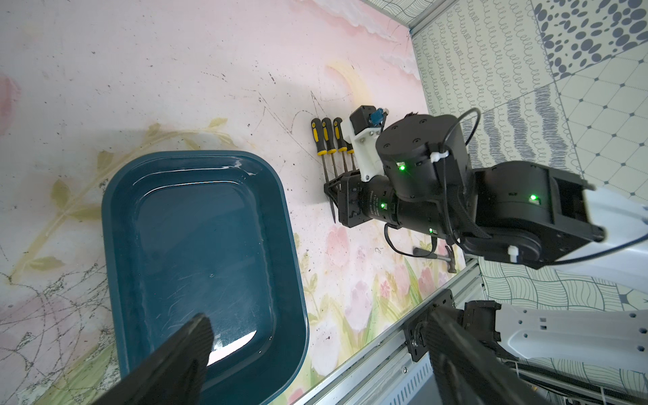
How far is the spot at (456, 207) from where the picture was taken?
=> Approximately 0.204 metres
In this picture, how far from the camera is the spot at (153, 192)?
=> Approximately 0.254 metres
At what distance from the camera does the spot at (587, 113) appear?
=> Approximately 0.499 metres
